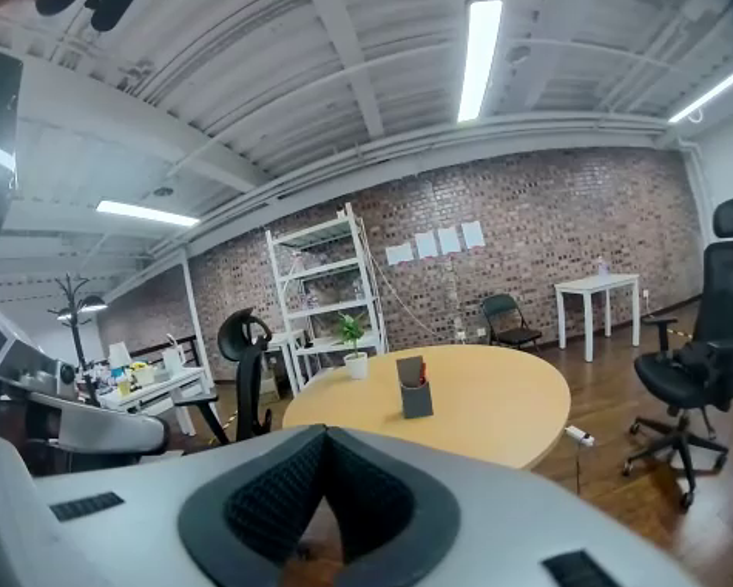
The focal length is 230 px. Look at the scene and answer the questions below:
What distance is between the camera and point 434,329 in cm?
270.5

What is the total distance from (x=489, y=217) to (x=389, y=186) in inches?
48.07

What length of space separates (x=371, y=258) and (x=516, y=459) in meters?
2.553

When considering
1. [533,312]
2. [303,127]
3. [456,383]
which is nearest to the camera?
[456,383]

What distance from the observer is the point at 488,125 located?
2141 millimetres

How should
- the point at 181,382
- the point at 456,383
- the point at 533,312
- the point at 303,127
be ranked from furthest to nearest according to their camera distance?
the point at 533,312 → the point at 303,127 → the point at 181,382 → the point at 456,383

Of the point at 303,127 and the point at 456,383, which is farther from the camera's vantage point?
the point at 303,127

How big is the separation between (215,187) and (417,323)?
3.170 meters

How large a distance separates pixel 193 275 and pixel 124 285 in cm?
237.1

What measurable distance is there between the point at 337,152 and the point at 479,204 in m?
1.817

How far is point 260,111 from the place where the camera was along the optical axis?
1.406 meters

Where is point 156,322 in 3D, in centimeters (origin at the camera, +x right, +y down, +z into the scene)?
(-420.7, 51.8, 355.2)

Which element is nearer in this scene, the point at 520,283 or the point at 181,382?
the point at 181,382

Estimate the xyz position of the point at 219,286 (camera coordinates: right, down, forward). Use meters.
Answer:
(-2.300, -0.140, 3.233)

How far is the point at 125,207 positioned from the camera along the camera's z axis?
4.789 ft

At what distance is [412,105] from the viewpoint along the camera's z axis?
2198 millimetres

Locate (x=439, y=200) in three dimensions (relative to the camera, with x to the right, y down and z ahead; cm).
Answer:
(86.1, -109.0, 265.0)

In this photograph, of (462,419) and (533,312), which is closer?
(462,419)

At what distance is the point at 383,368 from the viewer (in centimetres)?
106.8

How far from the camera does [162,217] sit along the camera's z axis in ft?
6.268

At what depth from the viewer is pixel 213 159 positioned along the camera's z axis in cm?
181.5

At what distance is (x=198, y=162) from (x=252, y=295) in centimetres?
194.6

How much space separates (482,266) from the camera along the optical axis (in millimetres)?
2596
